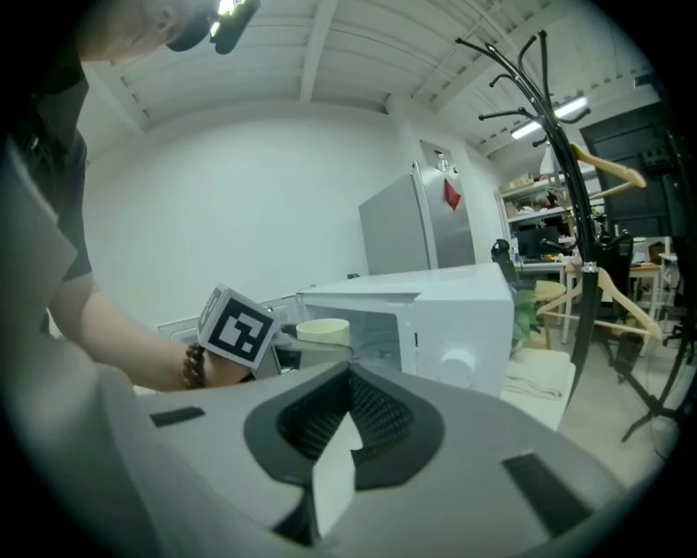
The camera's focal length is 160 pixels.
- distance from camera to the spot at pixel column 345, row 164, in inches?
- 47.4 in
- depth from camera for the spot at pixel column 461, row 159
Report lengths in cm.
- 144.3 cm
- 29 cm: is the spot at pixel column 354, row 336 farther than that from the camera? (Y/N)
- Y
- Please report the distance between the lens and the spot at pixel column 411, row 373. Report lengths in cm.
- 21.8 cm
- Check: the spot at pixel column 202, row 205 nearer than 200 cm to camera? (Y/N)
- Y
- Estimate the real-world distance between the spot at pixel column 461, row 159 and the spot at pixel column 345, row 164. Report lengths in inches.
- 55.9 in
